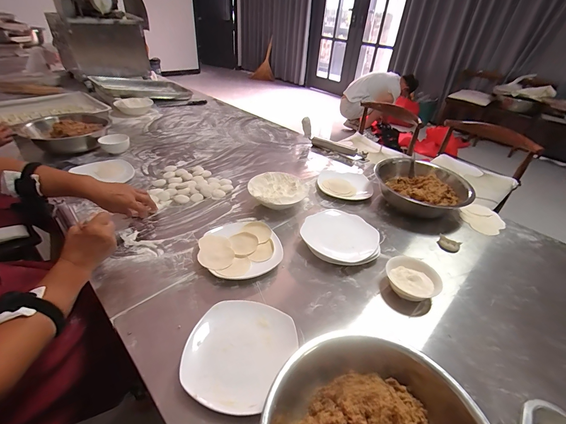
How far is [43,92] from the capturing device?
138.1cm

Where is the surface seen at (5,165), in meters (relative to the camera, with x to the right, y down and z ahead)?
(-0.580, -0.097, 0.586)

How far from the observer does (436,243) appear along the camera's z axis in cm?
74.6

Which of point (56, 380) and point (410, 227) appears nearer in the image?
point (56, 380)

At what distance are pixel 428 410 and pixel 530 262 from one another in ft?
1.69

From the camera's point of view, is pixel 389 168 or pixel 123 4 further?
pixel 123 4

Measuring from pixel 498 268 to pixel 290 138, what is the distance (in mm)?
885

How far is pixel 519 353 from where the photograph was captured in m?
0.51

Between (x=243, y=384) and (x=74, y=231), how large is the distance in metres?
0.41

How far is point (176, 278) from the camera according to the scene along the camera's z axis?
59.2 cm

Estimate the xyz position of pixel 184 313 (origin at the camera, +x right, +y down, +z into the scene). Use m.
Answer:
(-0.185, 0.191, 0.528)

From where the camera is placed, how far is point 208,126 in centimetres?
128.3

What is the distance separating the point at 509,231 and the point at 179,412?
919mm

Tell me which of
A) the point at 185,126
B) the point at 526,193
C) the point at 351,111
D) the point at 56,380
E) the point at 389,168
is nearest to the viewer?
the point at 56,380

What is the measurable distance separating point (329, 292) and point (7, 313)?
53.4 centimetres

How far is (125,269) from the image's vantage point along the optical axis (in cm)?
60.1

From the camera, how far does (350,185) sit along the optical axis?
2.910ft

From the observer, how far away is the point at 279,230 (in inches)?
28.95

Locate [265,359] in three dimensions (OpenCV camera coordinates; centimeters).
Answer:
(-2.9, 24.2, 46.0)

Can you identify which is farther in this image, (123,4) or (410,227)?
(123,4)

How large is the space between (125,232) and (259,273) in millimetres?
354

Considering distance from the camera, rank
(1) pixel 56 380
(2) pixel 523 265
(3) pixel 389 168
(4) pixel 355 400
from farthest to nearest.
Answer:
(3) pixel 389 168 > (2) pixel 523 265 > (1) pixel 56 380 > (4) pixel 355 400

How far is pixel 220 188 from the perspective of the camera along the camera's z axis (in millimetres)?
861
